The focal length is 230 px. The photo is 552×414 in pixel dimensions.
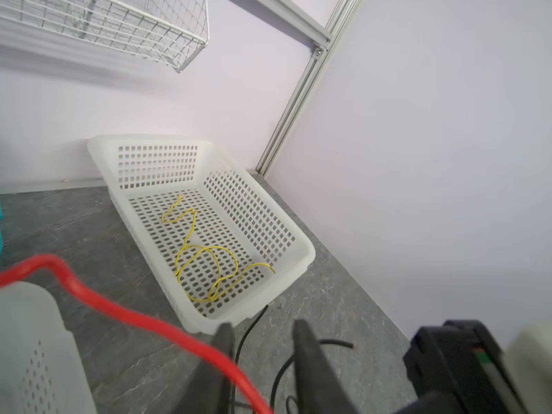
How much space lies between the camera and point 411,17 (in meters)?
0.521

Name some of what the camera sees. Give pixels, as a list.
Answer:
- yellow cable [222,265]

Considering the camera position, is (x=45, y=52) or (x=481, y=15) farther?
(x=481, y=15)

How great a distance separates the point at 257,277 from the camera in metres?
0.445

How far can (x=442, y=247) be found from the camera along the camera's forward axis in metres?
0.547

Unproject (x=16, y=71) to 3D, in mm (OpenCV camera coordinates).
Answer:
(-346, -168, 280)

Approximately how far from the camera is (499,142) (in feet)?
1.546

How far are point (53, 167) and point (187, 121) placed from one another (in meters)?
0.257

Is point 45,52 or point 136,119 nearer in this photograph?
point 45,52

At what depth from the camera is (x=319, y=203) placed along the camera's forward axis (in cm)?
70.5

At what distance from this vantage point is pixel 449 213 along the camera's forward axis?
532mm

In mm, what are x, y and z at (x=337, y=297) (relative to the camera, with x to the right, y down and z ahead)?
(135, 188, 532)

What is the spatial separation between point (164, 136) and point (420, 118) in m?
0.546

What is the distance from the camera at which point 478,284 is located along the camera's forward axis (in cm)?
52.1

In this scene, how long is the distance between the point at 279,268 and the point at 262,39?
1.492ft

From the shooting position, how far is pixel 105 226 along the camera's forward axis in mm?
364

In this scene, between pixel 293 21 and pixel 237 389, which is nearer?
pixel 237 389

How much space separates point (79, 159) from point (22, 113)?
0.102 meters
